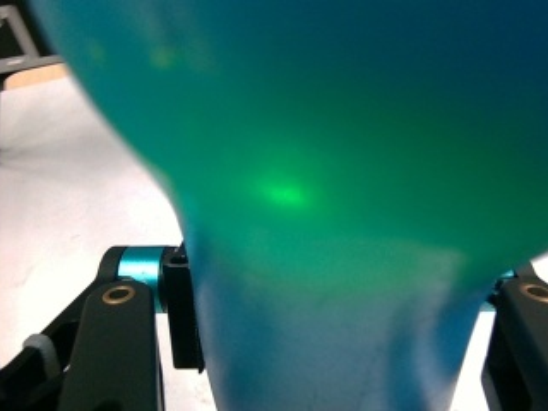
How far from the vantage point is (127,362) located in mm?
54

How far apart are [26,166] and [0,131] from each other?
8.1cm

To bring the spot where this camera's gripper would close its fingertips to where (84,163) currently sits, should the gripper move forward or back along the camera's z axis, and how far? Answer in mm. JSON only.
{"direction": "forward", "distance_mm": 244}

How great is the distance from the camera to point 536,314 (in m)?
0.067

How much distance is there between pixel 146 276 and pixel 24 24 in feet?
7.667

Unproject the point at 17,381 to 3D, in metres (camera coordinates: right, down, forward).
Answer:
(-0.042, 0.029, 0.060)

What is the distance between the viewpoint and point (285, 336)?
0.066m

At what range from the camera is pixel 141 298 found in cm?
6.9

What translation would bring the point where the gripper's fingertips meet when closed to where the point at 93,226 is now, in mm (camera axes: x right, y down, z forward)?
(-156, 11, 191)

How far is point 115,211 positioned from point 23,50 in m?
2.141

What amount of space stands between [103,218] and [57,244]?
0.131 feet

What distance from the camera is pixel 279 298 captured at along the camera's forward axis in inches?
2.47

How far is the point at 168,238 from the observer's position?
296mm

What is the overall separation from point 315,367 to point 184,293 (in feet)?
0.116

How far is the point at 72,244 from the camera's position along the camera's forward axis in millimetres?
291

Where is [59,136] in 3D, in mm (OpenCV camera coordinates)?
(-228, -73, 386)

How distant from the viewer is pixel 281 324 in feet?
0.212

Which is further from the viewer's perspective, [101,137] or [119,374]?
[101,137]

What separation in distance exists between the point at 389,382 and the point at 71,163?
36.8 centimetres

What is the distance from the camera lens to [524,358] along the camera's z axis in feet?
0.203

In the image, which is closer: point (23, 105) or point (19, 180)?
point (19, 180)

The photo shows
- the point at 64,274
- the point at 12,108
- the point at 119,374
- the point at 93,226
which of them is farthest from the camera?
the point at 12,108

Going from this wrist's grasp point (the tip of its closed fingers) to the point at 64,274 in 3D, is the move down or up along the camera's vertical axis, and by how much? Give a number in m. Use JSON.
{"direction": "down", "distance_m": 0.045}

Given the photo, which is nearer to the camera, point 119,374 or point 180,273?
point 119,374

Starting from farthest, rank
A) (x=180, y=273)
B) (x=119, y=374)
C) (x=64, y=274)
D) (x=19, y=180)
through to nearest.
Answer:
(x=19, y=180)
(x=64, y=274)
(x=180, y=273)
(x=119, y=374)

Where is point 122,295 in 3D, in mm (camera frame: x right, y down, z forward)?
(-29, 17, 71)

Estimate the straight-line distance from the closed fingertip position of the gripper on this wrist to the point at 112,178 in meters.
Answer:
0.280
